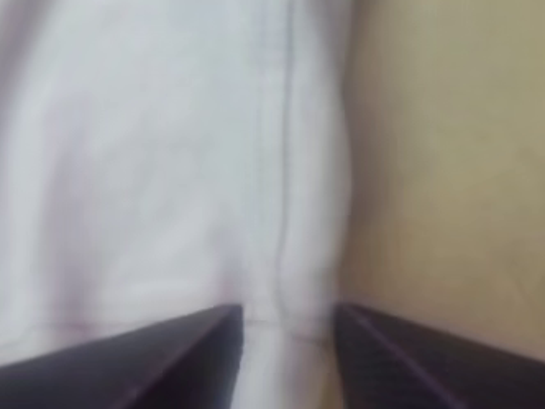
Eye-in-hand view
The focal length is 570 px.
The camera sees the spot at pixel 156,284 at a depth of 147 mm.
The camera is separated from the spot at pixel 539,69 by 133 mm.
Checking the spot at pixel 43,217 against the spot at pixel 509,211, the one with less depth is the spot at pixel 509,211.
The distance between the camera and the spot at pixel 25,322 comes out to 153 mm.
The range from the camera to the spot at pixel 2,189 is 159 mm.
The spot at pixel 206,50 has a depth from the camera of 151 mm.
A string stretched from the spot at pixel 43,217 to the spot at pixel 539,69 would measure 144 mm.
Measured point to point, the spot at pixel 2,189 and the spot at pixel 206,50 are 75 mm apart.
